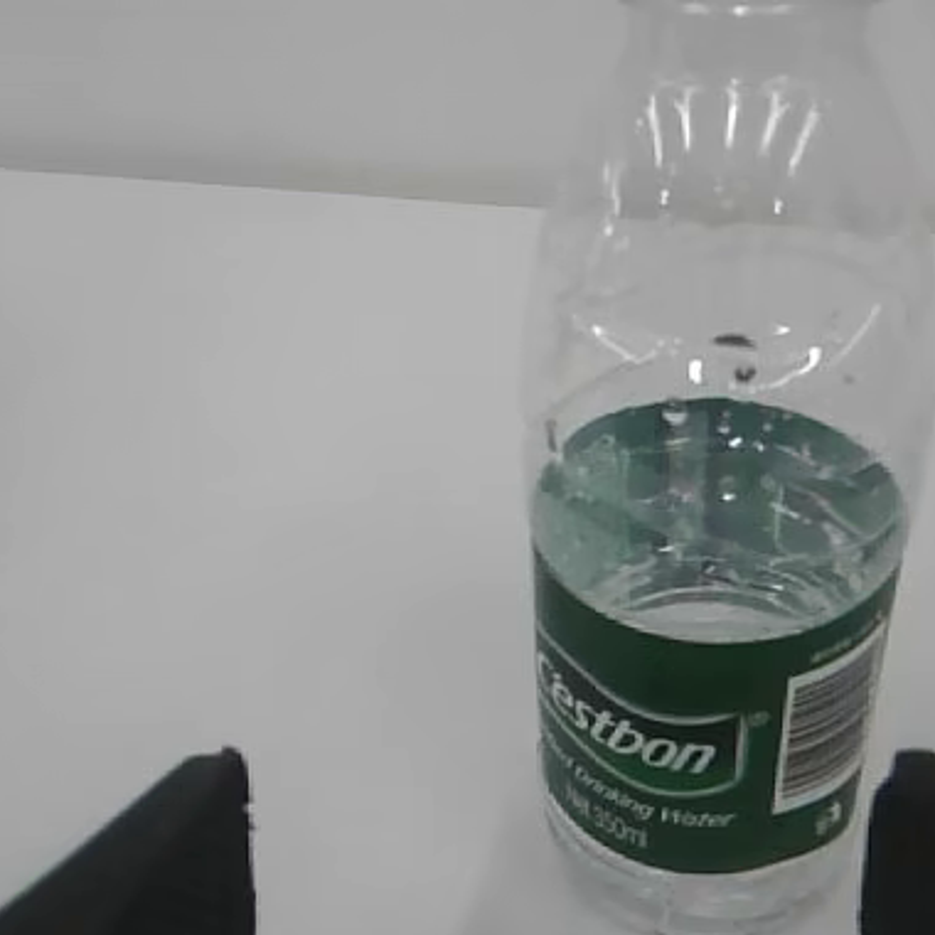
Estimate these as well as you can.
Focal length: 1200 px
Is the bottle near column 668, row 227 leftwards compared to the claw? True or false?
Answer:
false
What's the approach distance from the fingertips to the bottle near column 668, row 227?
Answer:
36.8 centimeters
